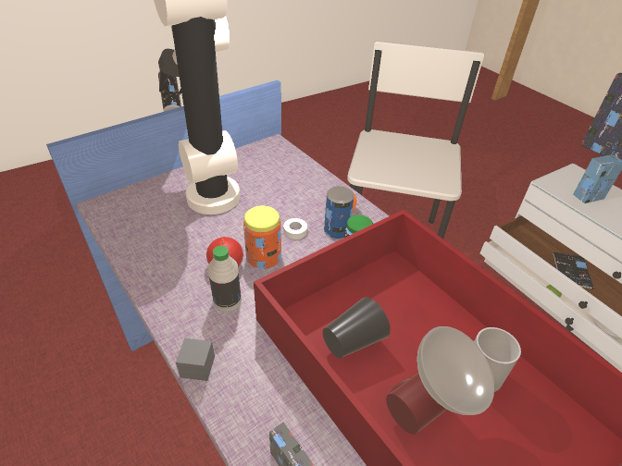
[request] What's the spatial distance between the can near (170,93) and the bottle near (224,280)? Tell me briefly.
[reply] Straight line: 70.1 centimeters.
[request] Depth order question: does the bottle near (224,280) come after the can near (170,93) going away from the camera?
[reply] no
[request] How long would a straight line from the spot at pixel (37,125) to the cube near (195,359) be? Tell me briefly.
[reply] Close to 224.6 centimeters.
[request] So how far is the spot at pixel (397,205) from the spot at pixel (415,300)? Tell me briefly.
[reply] Approximately 143.8 centimeters.
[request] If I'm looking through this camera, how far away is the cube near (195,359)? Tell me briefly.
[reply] 80.9 centimeters or so.
